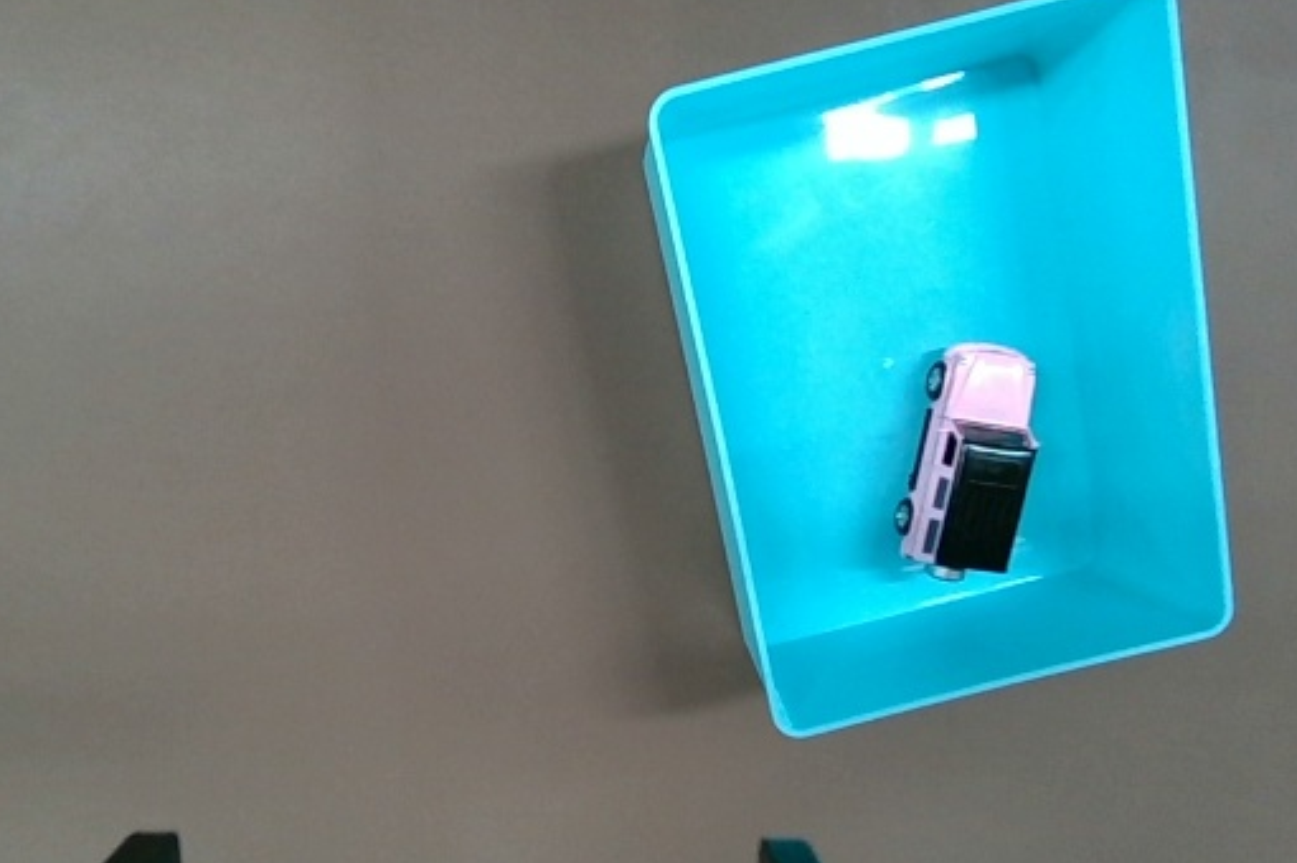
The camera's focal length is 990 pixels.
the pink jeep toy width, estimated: 0.06m
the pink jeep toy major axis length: 0.13m
